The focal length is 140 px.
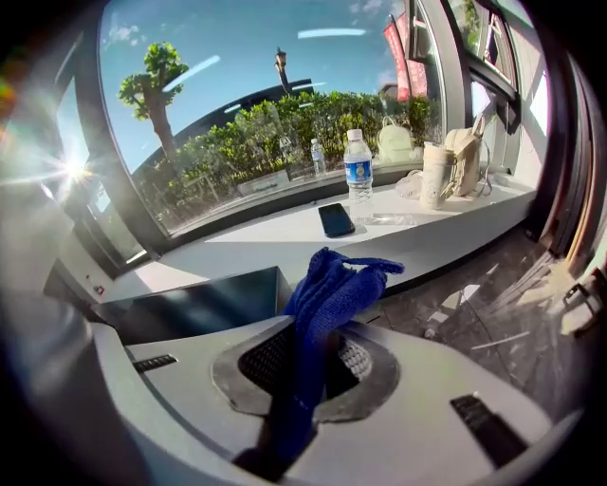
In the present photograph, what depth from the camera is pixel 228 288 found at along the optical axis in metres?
0.183

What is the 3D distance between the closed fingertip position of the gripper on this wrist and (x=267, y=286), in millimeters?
78

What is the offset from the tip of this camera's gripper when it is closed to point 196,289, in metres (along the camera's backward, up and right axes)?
(-0.086, -0.017, -0.174)

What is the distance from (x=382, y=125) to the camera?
529 mm

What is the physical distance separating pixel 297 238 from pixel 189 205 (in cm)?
62.5

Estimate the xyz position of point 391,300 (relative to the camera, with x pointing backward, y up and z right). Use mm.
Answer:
(-579, -246, 373)

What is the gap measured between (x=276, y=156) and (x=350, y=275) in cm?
62.9

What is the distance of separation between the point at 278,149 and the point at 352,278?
63.4 centimetres

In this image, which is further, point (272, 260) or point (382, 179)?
point (382, 179)

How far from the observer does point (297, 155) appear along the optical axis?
559 mm

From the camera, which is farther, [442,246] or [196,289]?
[442,246]

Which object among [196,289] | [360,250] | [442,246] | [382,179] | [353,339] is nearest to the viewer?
[353,339]

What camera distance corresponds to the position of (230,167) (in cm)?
53.7

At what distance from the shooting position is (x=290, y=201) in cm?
56.4

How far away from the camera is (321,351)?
8.1 cm

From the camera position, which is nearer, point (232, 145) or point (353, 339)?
point (353, 339)

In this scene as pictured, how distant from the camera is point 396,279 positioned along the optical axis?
0.496 metres

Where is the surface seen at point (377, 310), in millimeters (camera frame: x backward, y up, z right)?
(-563, -282, 301)

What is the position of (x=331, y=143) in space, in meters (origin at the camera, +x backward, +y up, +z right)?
(-0.547, 0.448, 0.098)

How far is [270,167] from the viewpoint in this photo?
0.571 m

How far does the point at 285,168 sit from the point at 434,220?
0.593 metres

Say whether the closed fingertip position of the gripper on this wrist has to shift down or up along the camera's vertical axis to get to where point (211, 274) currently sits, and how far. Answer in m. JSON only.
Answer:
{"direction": "down", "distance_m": 0.031}

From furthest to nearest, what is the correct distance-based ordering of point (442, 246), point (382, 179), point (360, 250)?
1. point (382, 179)
2. point (442, 246)
3. point (360, 250)

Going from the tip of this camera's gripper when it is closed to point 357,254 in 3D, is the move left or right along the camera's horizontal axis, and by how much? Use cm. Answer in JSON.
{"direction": "right", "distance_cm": 13.2}

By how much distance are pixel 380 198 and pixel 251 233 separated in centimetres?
48.0

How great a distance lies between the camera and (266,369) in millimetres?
68

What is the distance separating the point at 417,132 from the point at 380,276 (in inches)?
36.18
